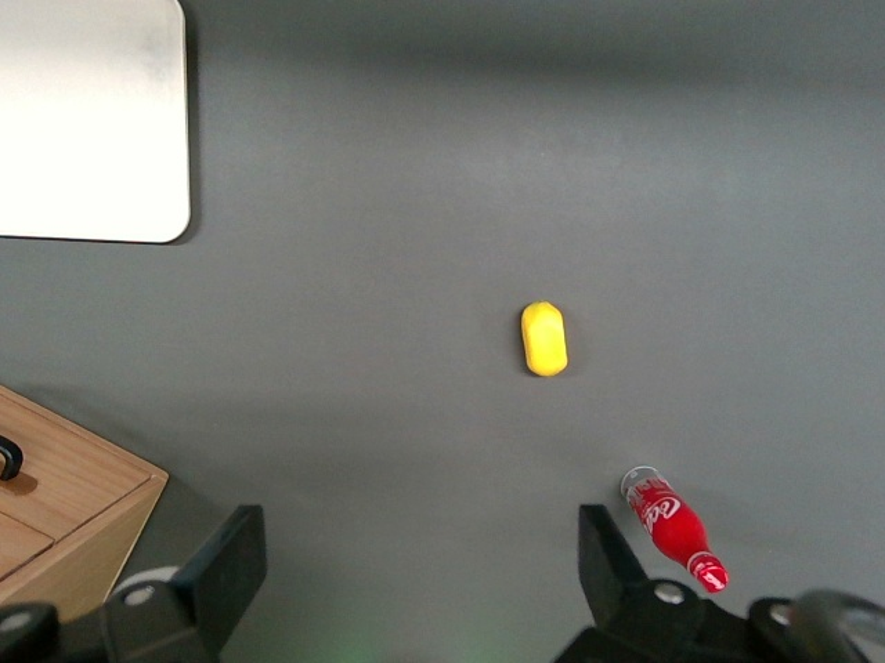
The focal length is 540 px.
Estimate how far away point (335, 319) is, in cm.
60.9
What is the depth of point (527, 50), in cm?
56.4
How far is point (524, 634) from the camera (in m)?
0.669
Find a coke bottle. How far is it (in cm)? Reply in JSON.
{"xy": [668, 518], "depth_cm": 52.1}
